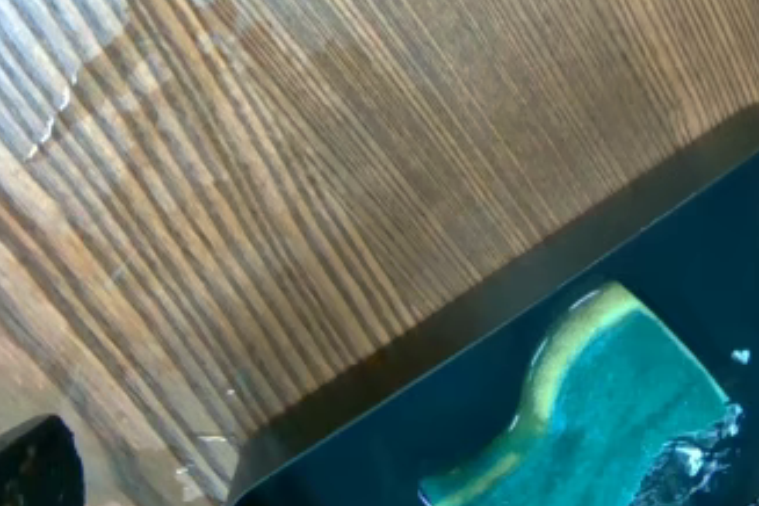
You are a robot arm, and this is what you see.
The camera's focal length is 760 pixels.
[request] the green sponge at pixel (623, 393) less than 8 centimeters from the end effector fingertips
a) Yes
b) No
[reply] b) No
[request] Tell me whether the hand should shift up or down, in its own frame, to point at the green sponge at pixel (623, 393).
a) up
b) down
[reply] b) down
